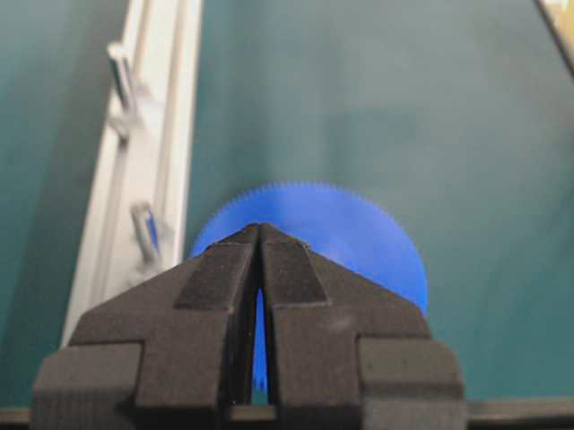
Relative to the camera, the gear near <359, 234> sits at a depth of 40.8 cm.
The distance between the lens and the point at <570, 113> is 50.2 cm.
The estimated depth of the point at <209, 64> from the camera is 50.8 cm.
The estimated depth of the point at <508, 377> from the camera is 36.5 cm.
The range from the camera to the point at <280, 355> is 8.8 cm.
